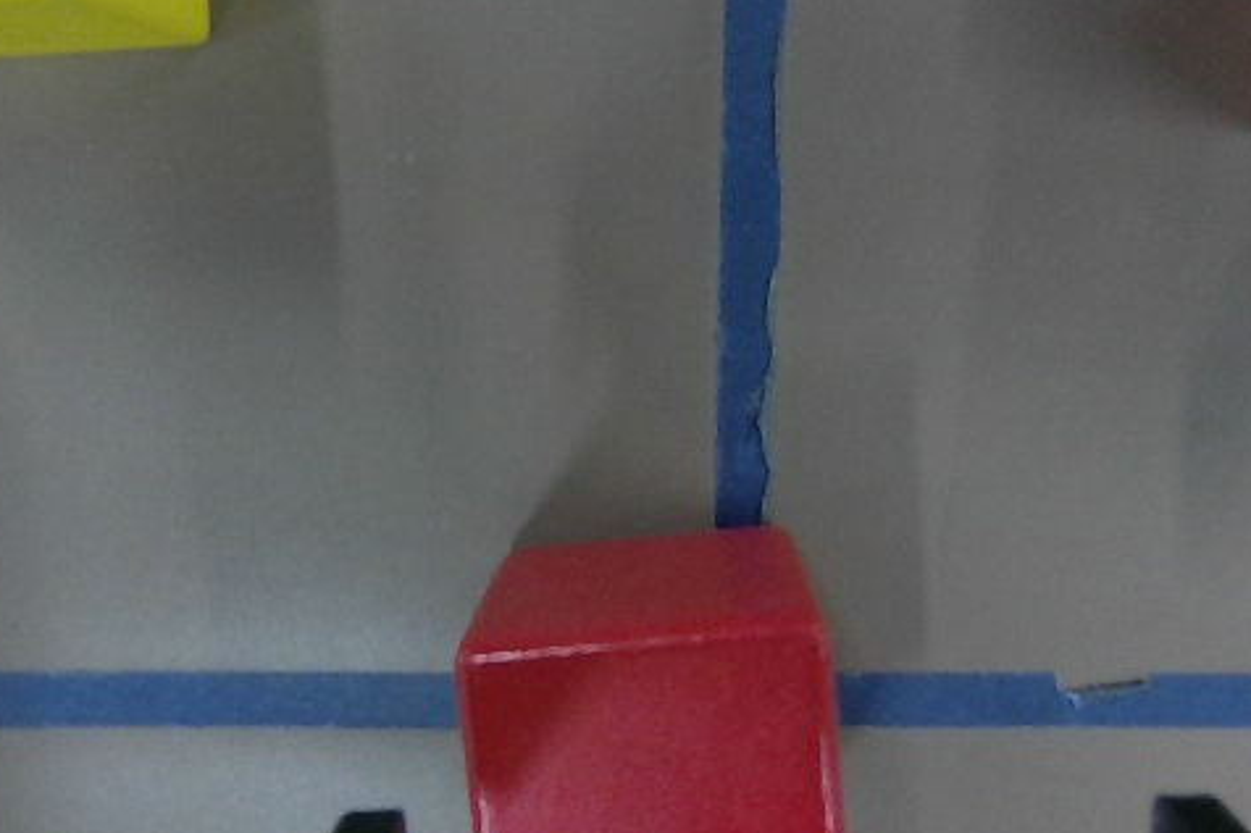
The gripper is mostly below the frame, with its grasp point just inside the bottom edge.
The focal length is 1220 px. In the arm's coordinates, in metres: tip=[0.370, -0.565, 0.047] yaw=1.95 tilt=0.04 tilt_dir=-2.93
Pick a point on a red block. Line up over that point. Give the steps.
Red block: pixel (650, 710)
Going straight down, the gripper lands at: (769, 821)
Offset right in the image ≈ -0.016 m
Offset up in the image ≈ 0.015 m
Image right, in the arm's axes = (cos(yaw), sin(yaw)) = (cos(1.95), sin(1.95)) = (-0.370, 0.929)
Image up, in the arm's axes = (-sin(yaw), cos(yaw)) = (-0.929, -0.370)
Move = offset right · image right + offset up · image up = -0.016 · (-0.370, 0.929) + 0.015 · (-0.929, -0.370) = (-0.008, -0.020) m
Target = tip + move = (0.370, -0.565) + (-0.008, -0.020) = (0.362, -0.585) m
Distance to move = √((-0.008)² + (-0.020)²) = 0.022 m
Lined up before moving (within 0.02 m)? 0.022 ≥ 0.02, so no
